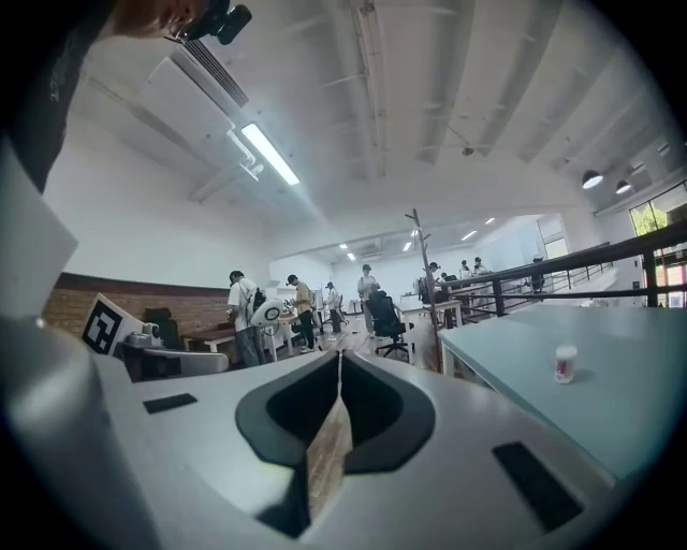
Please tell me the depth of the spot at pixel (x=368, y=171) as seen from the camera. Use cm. Roughly 309.8 centimetres.
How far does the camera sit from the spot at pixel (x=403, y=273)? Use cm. It's 542.9 centimetres away.
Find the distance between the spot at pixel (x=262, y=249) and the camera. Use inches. Close to 143.4 inches.
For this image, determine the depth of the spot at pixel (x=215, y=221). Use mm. 2478 millimetres or so.
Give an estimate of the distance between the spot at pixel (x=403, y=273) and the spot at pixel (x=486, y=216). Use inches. Roughly 122.0 inches.
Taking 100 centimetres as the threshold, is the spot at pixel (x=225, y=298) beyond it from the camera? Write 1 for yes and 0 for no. 1
